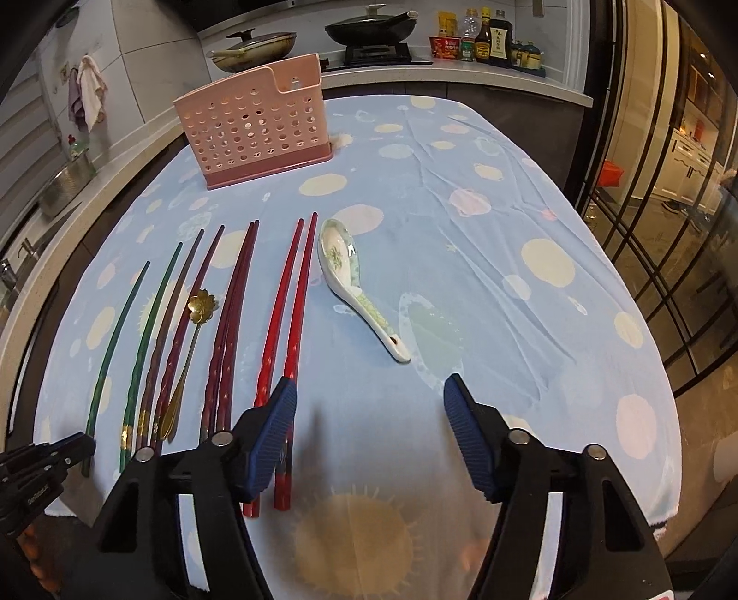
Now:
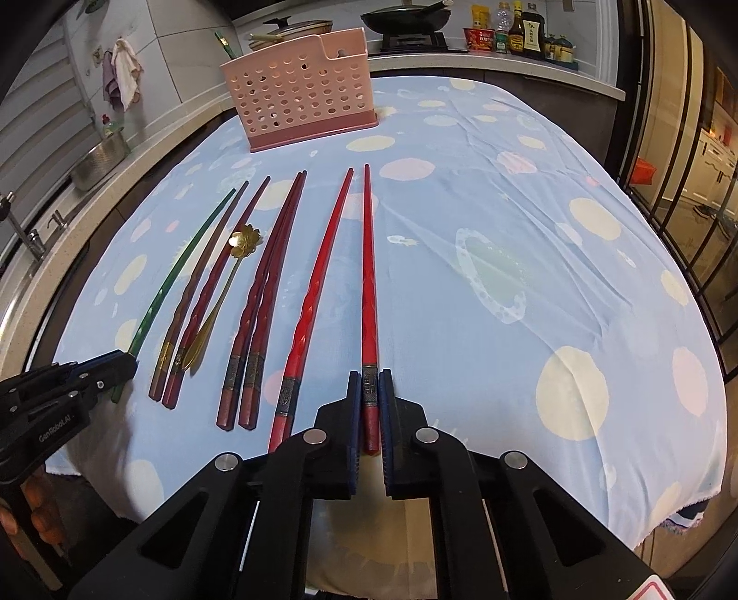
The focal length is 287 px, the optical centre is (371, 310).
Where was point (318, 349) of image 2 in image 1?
hidden
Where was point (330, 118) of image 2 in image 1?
[283, 153]
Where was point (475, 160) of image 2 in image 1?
[426, 203]
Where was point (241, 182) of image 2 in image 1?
[197, 230]
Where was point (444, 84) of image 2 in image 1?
[404, 103]
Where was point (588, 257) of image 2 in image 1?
[534, 312]
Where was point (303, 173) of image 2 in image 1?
[255, 224]
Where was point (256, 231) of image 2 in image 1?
[211, 296]
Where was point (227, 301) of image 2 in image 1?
[191, 371]
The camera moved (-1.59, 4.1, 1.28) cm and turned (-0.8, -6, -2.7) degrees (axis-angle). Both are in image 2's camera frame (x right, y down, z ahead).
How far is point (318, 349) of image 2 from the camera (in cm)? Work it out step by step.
In image 1: hidden, so can't triangulate
Depth by eye ≈ 14.2 cm
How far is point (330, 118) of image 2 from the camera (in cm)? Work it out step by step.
In image 1: (283, 153)
Lens distortion: too large to triangulate
Depth by eye ≈ 30.5 cm
